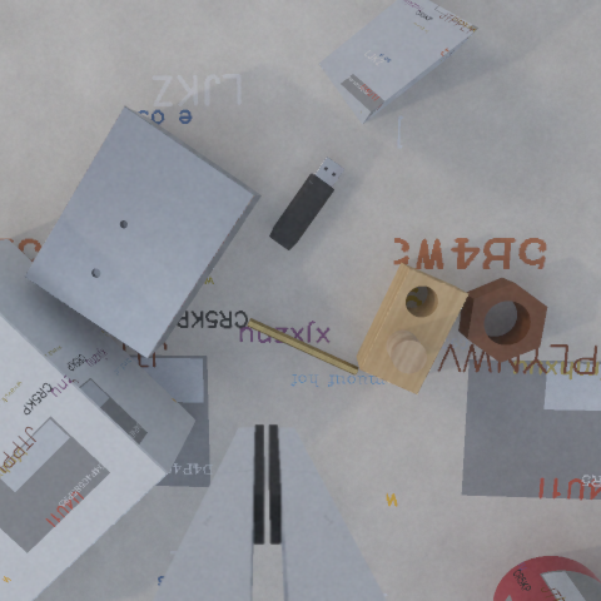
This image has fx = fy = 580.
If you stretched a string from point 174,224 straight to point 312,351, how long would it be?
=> about 109 mm
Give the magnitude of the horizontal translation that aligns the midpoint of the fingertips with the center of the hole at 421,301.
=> about 68 mm
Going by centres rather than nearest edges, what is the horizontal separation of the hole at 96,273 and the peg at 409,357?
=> about 165 mm
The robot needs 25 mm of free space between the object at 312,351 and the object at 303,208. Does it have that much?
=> yes
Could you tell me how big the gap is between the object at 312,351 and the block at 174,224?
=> about 34 mm
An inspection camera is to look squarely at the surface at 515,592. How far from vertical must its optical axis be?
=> about 87 deg
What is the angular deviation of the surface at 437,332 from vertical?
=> about 90 deg
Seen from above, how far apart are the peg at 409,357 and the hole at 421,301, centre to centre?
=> about 26 mm
